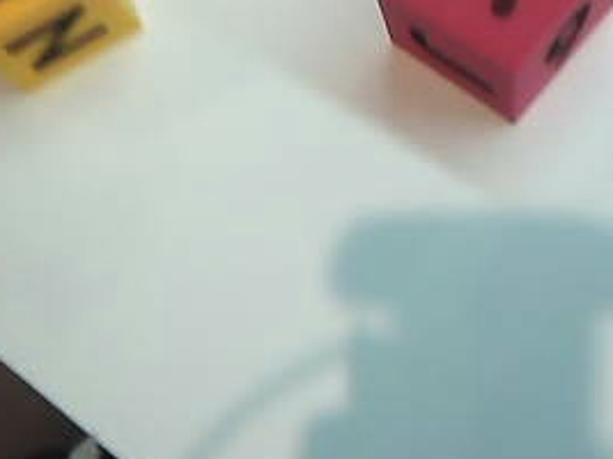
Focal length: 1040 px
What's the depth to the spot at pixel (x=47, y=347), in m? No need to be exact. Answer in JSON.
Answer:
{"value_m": 0.35}
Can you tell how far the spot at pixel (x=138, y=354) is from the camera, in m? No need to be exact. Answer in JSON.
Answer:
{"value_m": 0.35}
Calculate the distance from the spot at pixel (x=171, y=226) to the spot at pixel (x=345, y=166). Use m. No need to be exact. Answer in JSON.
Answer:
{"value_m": 0.06}
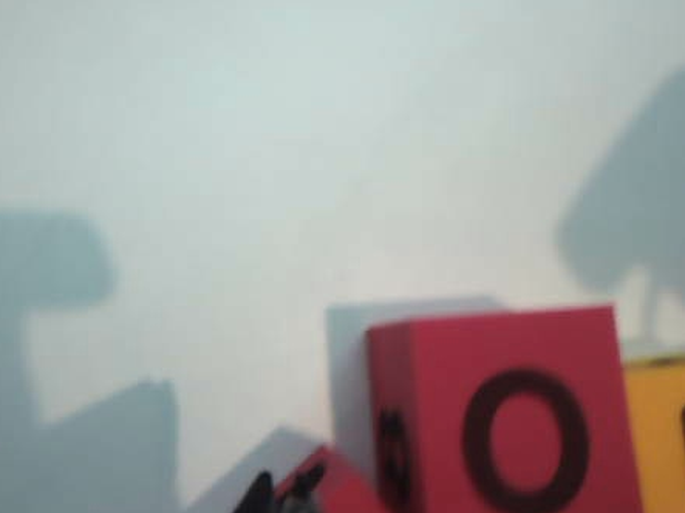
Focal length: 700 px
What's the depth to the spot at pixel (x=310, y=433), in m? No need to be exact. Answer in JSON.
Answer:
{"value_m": 0.20}
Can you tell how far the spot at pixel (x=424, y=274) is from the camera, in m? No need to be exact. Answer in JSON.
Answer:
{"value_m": 0.21}
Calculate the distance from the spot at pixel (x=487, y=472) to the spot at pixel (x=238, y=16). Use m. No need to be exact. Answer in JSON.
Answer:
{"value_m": 0.15}
